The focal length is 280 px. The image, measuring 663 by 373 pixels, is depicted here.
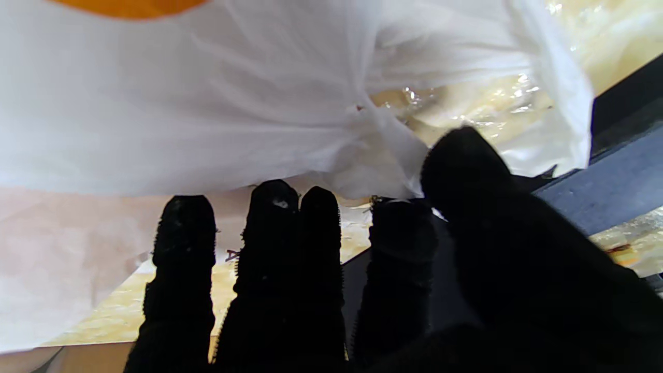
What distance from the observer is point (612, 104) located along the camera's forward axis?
116 millimetres

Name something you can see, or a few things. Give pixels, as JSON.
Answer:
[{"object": "donut", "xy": [129, 6]}, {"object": "gathered plastic bag", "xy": [320, 103]}]

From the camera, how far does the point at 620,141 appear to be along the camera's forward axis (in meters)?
0.113

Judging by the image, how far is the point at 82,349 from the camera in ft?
1.036

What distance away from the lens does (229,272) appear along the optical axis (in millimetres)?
225

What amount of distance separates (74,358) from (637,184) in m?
0.504

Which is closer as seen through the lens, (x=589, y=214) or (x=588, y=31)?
(x=588, y=31)

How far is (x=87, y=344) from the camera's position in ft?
1.056

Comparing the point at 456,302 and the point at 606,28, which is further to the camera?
the point at 456,302

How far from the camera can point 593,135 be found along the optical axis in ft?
0.388

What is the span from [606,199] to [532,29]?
120 millimetres

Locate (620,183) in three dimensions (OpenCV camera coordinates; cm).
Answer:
(15.0, -0.1, 13.8)

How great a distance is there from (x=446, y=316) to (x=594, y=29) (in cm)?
14.5

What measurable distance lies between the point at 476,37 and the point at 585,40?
45 millimetres

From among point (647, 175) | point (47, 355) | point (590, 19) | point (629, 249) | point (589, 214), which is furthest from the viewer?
point (629, 249)

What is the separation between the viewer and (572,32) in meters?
0.097

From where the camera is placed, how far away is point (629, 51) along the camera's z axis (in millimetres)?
106

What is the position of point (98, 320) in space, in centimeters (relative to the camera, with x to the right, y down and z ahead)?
(-20.8, 12.8, 26.5)
